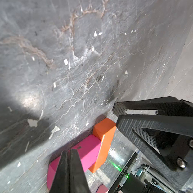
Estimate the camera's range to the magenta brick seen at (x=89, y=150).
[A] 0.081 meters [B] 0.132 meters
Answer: B
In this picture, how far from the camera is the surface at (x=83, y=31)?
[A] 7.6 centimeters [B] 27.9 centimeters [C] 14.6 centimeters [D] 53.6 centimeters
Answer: A
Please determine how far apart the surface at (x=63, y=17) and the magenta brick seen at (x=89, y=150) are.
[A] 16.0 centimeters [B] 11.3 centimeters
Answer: B
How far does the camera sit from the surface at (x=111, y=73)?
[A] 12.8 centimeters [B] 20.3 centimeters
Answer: A
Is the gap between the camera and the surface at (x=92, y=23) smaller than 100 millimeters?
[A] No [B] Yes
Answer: B
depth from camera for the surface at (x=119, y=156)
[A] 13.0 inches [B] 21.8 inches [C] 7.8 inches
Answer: A
